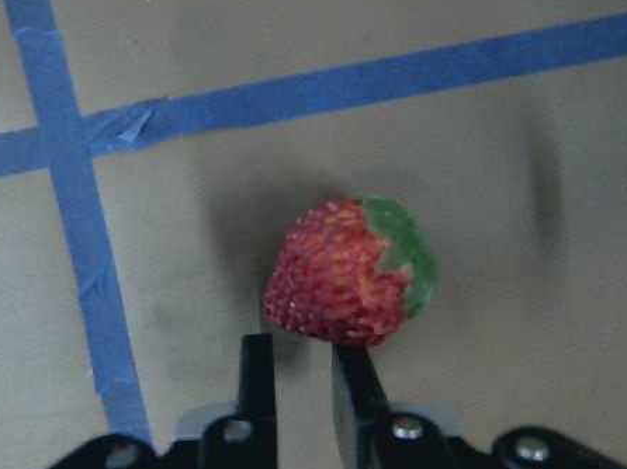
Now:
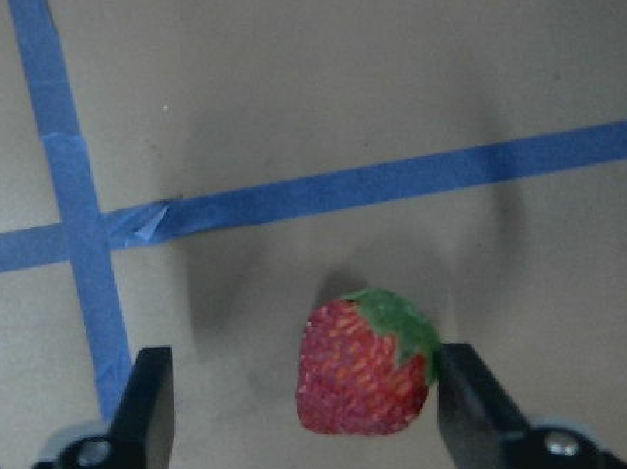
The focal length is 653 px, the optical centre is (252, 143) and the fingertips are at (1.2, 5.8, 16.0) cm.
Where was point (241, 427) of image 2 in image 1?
[236, 347]
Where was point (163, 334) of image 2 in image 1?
[151, 247]
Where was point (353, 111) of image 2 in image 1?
[352, 1]
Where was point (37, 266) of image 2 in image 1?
[13, 174]
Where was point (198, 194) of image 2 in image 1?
[186, 94]
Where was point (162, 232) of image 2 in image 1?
[147, 135]
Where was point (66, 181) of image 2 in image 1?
[42, 81]
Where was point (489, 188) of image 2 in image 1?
[501, 85]
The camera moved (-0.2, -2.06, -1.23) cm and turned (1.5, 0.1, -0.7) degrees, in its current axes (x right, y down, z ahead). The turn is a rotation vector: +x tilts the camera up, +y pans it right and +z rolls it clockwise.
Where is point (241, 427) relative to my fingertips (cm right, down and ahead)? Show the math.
Same point in image 1: (236, 347)
Lens distortion: small
With the camera's turn undone = (236, 347) rotated by (-1.5, -0.1, 0.7) degrees = (232, 366)
Parallax in y = 366 - 427 = -61 px
Pixels from centre = 366 - 143 = 223 px
Depth = (focal length · move down - pixels from centre · move ahead) / parallax = (653 · (-2.06) - 223 · (-1.23)) / (-61) = (-1345.18 - (-274.29)) / (-61) = -1070.89 / (-61) = 17.6 cm
Right of the camera = (x - centre x) · depth / focal length = (241 - 252) · 17.6 / 653 = -0.3 cm
Down from the camera = (y - centre y) · depth / focal length = (427 - 143) · 17.6 / 653 = 7.7 cm
Offset = (right, down, depth) - fingertips = (-0.3, 7.7, 17.6) - (1.2, 5.8, 16.0) = (-1.5, 1.9, 1.6) cm
Between the fingers? no
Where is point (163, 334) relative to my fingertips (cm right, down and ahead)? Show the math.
Same point in image 1: (151, 247)
Lens distortion: small
With the camera's turn undone = (151, 247) rotated by (-1.5, -0.1, 0.7) degrees = (148, 263)
Parallax in y = 263 - 334 = -71 px
Pixels from centre = 263 - 143 = 120 px
Depth = (focal length · move down - pixels from centre · move ahead) / parallax = (653 · (-2.06) - 120 · (-1.23)) / (-71) = (-1345.18 - (-147.6)) / (-71) = -1197.58 / (-71) = 16.9 cm
Right of the camera = (x - centre x) · depth / focal length = (163 - 252) · 16.9 / 653 = -2.3 cm
Down from the camera = (y - centre y) · depth / focal length = (334 - 143) · 16.9 / 653 = 4.9 cm
Offset = (right, down, depth) - fingertips = (-2.3, 4.9, 16.9) - (1.2, 5.8, 16.0) = (-3.5, -0.9, 0.9) cm
Between the fingers? maybe
